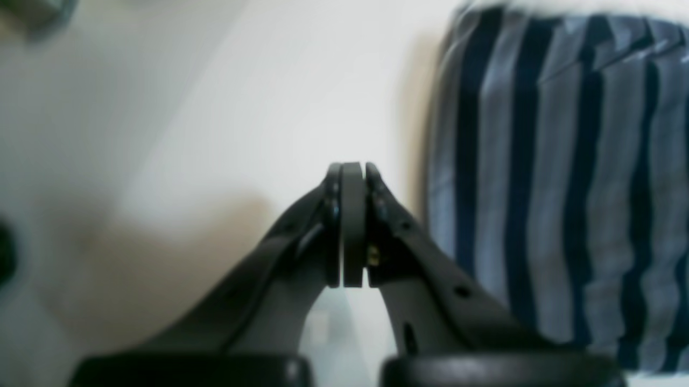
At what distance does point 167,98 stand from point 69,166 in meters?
0.111

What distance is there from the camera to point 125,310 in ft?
0.689

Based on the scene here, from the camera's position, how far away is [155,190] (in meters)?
0.224

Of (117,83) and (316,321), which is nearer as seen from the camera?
(316,321)

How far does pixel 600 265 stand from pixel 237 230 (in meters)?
0.216

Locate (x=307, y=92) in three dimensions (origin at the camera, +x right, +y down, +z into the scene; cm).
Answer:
(-3.0, -7.4, 20.7)

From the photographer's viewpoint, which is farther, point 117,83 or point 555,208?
point 117,83

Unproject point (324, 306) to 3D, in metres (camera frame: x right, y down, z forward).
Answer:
(-0.016, 0.066, 0.177)

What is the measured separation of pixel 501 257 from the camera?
0.164 metres

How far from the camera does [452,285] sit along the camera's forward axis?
6.4cm

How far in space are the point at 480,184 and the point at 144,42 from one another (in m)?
0.315

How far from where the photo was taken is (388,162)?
184 millimetres

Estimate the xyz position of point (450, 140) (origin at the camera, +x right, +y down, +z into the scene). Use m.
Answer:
(0.061, -0.034, 0.178)

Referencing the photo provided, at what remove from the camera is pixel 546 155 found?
0.546 ft

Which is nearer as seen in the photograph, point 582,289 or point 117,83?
point 582,289

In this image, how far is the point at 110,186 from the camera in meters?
0.237

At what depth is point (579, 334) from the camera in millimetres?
150

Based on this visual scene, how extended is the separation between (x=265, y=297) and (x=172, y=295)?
18.2 cm

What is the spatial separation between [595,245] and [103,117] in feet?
1.247

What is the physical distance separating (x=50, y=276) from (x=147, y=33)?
0.228 m

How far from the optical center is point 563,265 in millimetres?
159
